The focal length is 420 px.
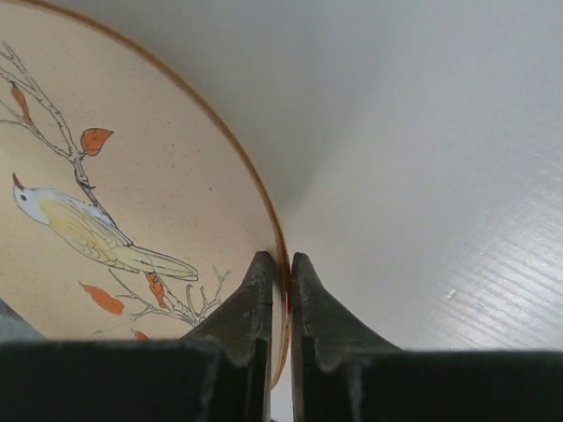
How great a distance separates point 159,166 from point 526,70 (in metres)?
0.124

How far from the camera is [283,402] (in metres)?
0.245

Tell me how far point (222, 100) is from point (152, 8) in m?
0.037

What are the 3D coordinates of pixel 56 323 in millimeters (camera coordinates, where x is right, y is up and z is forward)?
(-119, -60, 223)

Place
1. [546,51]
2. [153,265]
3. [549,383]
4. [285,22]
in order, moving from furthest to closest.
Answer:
[153,265] → [285,22] → [546,51] → [549,383]

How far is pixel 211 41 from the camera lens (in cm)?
13.9

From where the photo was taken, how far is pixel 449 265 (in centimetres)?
15.3

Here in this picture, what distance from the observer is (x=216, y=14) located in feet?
0.439

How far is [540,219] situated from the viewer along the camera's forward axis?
0.431ft

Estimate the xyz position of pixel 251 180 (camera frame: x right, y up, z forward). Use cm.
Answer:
(-1.0, 1.1, 14.7)

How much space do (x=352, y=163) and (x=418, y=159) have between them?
0.86 inches

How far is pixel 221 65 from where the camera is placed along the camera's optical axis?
0.143 m

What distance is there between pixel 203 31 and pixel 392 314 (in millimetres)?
132

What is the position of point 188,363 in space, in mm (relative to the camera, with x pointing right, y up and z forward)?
(-8, -14, 38)

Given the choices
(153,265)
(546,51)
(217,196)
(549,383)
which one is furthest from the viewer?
(153,265)

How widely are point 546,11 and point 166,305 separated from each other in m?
0.182

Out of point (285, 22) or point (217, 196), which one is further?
point (217, 196)

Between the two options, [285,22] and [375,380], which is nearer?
[375,380]

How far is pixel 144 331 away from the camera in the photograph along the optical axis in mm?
212

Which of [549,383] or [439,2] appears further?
[439,2]

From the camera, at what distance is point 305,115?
142 millimetres

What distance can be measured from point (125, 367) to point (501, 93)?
0.394ft

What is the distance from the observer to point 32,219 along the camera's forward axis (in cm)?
20.0
